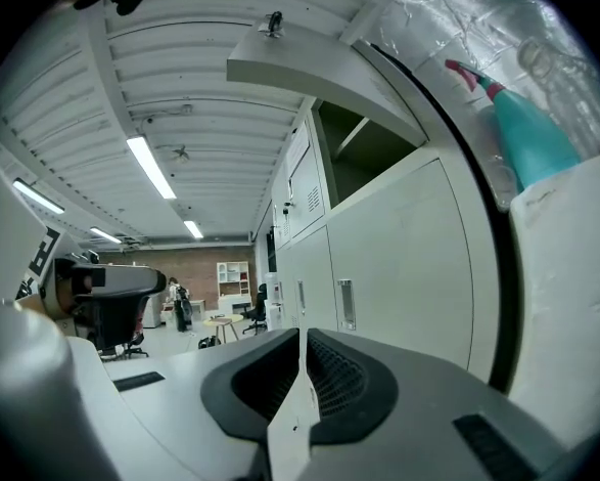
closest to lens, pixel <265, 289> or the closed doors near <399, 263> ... closed doors near <399, 263>
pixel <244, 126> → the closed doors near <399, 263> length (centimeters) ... 205.0
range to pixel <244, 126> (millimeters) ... 1535
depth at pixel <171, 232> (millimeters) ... 3824
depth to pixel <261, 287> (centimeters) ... 332.8
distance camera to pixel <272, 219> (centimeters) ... 374.9
